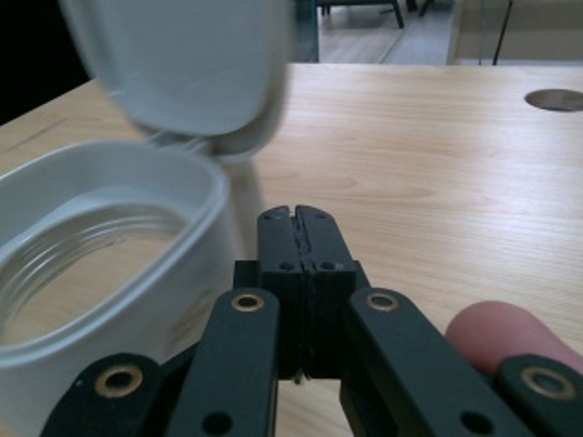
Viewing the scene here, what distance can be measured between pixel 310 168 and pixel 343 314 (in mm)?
226

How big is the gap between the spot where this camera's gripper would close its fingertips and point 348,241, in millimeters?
123

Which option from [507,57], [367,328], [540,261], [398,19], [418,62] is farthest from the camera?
[398,19]

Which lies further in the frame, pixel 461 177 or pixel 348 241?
pixel 461 177

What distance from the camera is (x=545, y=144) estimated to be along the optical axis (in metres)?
0.296

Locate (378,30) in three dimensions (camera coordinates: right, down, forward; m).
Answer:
(0.622, -1.369, 2.922)

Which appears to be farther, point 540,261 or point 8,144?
point 8,144

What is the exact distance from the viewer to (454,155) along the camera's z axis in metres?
0.295

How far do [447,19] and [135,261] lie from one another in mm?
3329

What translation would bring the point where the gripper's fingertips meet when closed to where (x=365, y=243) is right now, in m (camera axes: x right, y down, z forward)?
(0.042, 0.008, 0.116)

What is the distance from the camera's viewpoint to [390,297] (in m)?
0.077

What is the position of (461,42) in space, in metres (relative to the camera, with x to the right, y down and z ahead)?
(0.554, -0.575, 1.335)

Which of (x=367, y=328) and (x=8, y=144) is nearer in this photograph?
(x=367, y=328)

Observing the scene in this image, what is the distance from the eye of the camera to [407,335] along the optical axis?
0.065 m

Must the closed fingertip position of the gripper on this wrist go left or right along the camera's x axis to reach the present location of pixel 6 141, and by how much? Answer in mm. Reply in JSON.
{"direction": "left", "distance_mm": 301}

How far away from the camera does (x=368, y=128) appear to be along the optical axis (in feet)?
1.114

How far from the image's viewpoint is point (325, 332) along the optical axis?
0.082 meters

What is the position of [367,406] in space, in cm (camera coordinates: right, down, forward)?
(1.3, 3.3, 7.1)

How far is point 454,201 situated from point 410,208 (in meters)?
0.028

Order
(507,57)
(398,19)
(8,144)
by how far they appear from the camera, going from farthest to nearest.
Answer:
(398,19), (507,57), (8,144)

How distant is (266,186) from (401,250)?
106 mm

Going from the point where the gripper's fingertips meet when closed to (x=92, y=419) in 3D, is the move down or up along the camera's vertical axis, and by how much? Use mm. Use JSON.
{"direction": "down", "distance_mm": 19}

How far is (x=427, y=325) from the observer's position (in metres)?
0.068

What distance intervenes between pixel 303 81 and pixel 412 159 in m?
0.202

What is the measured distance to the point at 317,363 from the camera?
0.082 m

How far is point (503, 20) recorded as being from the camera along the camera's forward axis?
1.234 metres

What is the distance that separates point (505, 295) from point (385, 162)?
0.429ft
